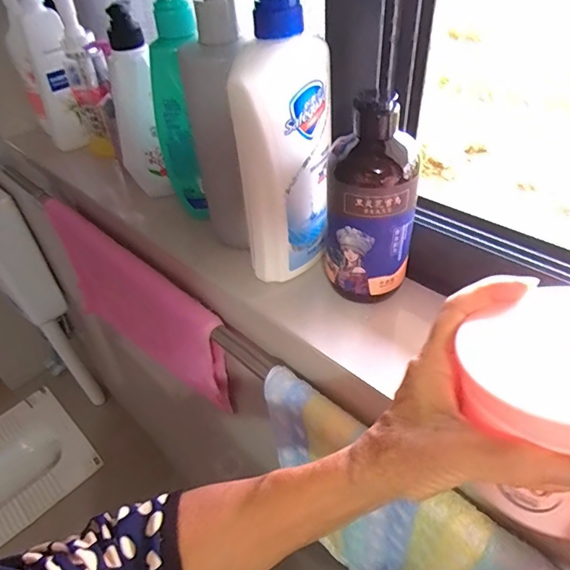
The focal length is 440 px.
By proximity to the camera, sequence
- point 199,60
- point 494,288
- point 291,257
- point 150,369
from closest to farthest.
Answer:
point 494,288
point 199,60
point 291,257
point 150,369

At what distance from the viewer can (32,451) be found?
1.499 meters

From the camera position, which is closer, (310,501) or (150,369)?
(310,501)

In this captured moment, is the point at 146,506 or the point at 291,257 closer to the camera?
the point at 146,506

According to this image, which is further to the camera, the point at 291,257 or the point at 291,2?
the point at 291,257

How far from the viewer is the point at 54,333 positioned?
1.296 metres

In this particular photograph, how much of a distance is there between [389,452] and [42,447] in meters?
1.629

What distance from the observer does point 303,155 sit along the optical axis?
35.6 centimetres

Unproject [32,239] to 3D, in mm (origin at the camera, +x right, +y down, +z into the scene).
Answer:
(-635, -114, 1098)

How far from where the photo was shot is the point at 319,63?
339 millimetres

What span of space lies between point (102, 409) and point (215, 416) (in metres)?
0.397

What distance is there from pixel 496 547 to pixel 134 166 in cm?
51.4

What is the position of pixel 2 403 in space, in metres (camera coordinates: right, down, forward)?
(-1.068, 0.447, 1.638)

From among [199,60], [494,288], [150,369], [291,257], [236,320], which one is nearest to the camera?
[494,288]

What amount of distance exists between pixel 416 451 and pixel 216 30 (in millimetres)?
338

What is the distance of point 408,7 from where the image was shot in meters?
0.361

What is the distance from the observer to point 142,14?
1.533ft

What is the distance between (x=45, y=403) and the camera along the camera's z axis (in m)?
1.547

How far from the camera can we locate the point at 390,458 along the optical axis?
238 millimetres

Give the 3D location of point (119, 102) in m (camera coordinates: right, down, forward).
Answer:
(-0.185, -0.204, 0.492)

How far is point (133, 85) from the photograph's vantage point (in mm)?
472

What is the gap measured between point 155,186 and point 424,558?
1.560ft

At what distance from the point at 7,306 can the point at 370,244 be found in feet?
4.737
